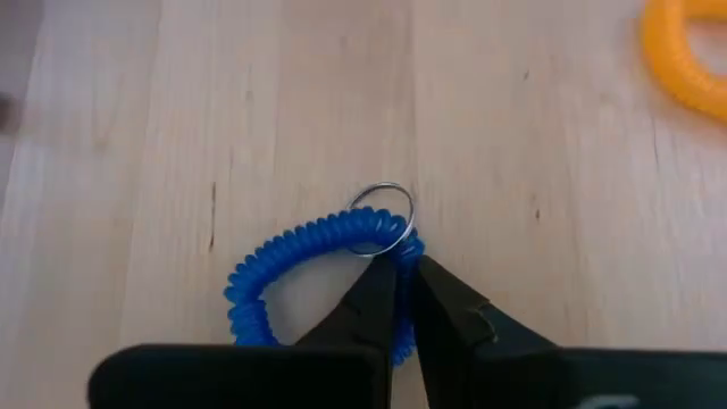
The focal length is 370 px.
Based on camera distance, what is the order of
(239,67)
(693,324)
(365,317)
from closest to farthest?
(365,317) < (693,324) < (239,67)

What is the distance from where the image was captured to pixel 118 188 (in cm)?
12.0

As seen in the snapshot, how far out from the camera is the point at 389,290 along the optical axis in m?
0.080

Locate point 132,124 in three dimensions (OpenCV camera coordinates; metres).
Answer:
(-0.080, -0.029, 0.124)

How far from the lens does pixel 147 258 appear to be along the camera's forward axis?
11.5 centimetres

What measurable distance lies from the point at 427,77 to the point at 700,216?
0.091 m

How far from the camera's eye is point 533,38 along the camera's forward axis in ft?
0.398

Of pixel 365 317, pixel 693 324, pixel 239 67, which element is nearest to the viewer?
pixel 365 317

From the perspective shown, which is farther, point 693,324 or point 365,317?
point 693,324

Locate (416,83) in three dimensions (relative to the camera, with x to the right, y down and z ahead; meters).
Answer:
(0.016, -0.041, 0.121)

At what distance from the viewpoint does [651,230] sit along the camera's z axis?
0.107m

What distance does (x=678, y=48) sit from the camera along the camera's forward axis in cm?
11.2

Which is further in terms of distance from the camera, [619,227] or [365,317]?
[619,227]

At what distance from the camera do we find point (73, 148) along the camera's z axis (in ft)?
0.407

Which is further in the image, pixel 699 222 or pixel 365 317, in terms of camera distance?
pixel 699 222

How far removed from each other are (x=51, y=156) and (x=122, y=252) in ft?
0.146

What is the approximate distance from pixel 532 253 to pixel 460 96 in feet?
0.178

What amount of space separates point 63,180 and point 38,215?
1.4cm

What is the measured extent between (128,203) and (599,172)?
149 mm

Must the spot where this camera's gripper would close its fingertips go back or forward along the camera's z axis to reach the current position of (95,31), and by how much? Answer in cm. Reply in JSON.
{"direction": "forward", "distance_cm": 2.3}

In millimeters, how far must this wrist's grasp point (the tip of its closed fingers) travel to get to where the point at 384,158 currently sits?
36

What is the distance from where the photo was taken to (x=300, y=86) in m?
0.123

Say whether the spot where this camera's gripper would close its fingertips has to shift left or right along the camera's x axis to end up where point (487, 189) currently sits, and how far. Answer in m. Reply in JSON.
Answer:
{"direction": "right", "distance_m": 0.027}

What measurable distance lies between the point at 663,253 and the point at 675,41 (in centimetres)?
6.6

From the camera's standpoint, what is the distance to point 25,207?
0.396ft

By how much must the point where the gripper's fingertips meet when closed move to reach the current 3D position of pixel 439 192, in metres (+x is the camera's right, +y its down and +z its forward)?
(0.012, -0.024, 0.003)

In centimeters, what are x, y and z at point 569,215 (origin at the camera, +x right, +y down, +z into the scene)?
(6.0, 0.2, 10.9)
